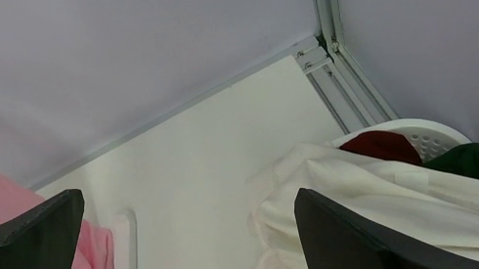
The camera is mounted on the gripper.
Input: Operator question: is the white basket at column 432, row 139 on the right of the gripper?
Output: Yes.
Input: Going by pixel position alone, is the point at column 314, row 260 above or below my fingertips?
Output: The point at column 314, row 260 appears below the fingertips in the photo.
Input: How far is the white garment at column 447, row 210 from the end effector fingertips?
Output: Around 0.295 m to the white garment at column 447, row 210.
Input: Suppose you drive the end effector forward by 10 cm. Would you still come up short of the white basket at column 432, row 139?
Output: Yes.
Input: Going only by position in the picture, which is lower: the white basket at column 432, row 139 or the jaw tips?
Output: The jaw tips are lower in the picture.
